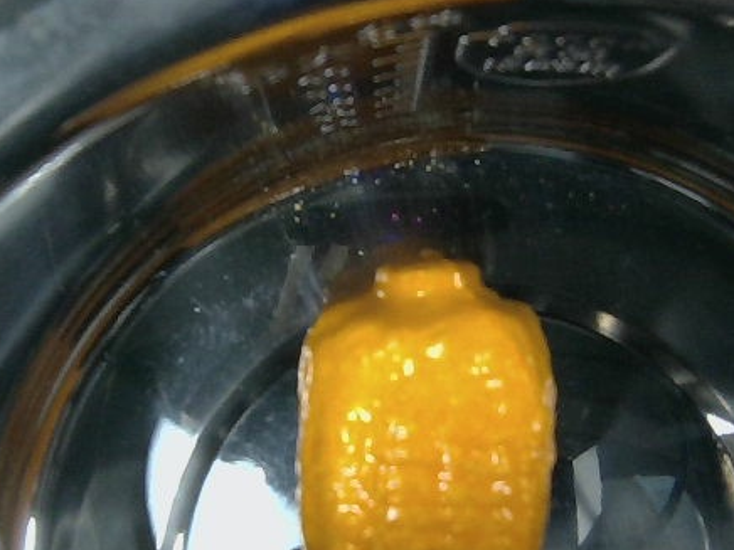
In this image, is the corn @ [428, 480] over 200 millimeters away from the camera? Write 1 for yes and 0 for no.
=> 0
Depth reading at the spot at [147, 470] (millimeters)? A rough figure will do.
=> 167 millimeters
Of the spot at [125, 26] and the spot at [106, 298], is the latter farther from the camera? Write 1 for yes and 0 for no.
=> 1
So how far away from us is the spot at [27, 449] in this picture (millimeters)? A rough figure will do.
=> 149 millimeters
